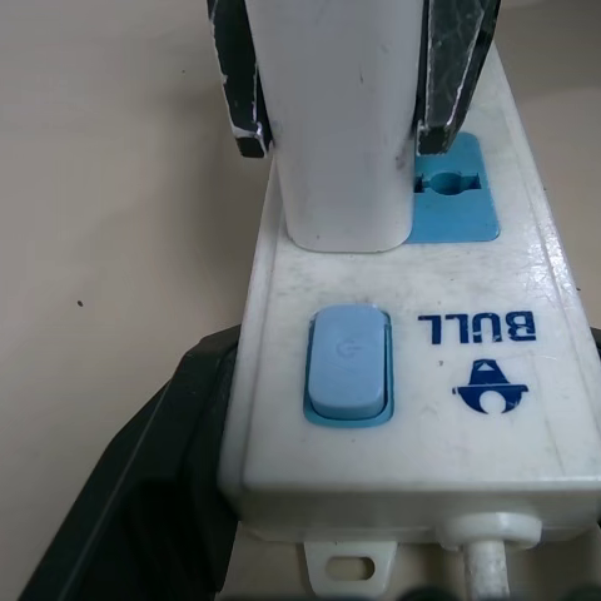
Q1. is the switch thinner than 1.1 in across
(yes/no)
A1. Yes

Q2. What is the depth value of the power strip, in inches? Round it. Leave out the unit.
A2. 3

